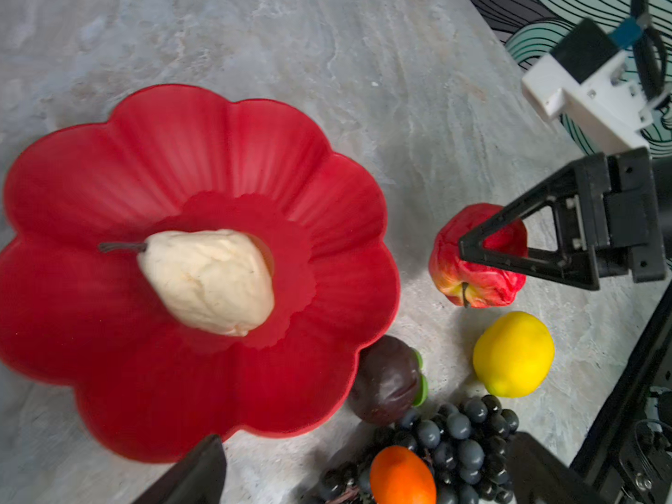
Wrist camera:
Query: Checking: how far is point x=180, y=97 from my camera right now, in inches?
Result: Roughly 10.3 inches.
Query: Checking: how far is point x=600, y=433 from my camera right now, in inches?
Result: Roughly 12.1 inches.
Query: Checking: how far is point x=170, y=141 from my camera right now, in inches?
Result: Roughly 10.5 inches.
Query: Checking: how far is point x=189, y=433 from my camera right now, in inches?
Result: Roughly 7.2 inches.
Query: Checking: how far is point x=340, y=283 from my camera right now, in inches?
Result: Roughly 10.7 inches.
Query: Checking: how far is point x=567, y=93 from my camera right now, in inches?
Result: Roughly 7.2 inches.
